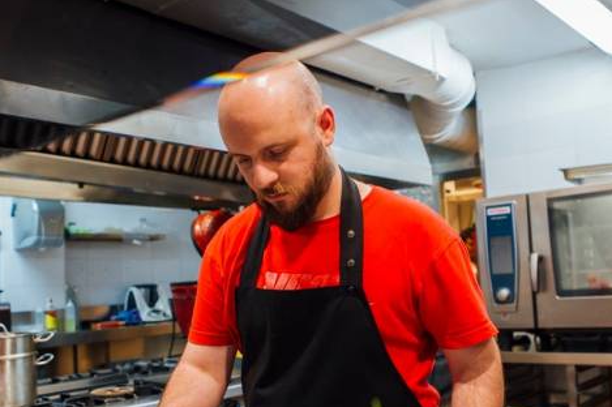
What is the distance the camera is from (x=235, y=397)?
8.18 feet

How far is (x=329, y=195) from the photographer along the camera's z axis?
4.58ft

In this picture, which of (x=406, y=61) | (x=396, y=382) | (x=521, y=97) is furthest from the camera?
(x=521, y=97)

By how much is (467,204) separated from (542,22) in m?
2.07

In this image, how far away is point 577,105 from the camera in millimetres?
3872

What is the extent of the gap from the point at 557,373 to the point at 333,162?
119 inches

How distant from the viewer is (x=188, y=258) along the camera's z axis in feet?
19.3

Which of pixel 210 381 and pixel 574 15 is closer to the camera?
pixel 210 381

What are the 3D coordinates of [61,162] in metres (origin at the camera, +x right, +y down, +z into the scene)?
(-0.91, -0.15, 2.44)

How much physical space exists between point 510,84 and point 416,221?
10.3ft

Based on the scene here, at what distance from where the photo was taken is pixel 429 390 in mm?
1312

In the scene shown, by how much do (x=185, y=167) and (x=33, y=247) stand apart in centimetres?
225

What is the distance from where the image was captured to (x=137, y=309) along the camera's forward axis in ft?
16.3

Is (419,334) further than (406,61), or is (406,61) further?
(406,61)

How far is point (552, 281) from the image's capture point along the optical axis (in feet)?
10.7

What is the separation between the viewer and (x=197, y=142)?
7.33 ft

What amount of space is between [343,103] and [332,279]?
5.64 feet

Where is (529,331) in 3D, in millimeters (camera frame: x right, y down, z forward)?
(1228, 707, 3405)

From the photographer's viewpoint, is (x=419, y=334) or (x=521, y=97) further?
(x=521, y=97)

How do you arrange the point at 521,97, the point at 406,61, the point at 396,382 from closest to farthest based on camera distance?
the point at 396,382
the point at 406,61
the point at 521,97

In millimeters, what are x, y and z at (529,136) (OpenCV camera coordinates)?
(1431, -429, 4051)

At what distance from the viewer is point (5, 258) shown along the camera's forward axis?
4.69m

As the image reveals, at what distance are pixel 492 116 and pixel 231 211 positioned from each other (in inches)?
80.1
